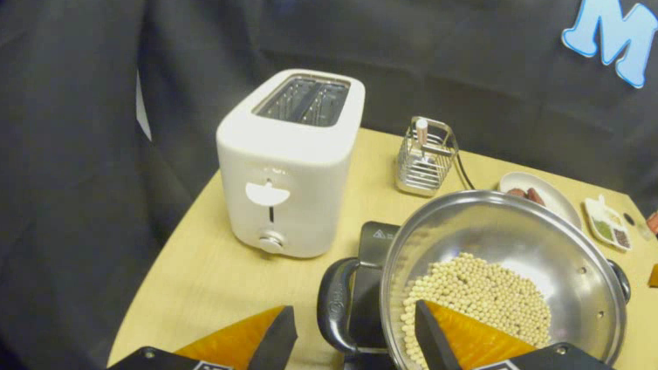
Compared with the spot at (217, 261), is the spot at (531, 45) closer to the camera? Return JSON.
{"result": false}
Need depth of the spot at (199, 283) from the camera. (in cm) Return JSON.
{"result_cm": 27.9}
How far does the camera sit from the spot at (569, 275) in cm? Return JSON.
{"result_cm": 22.0}
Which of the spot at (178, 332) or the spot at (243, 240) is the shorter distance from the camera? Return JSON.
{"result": "spot at (178, 332)"}
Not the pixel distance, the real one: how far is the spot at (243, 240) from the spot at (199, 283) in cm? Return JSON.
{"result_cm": 8.0}
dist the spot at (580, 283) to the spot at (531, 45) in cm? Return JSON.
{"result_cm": 52.4}
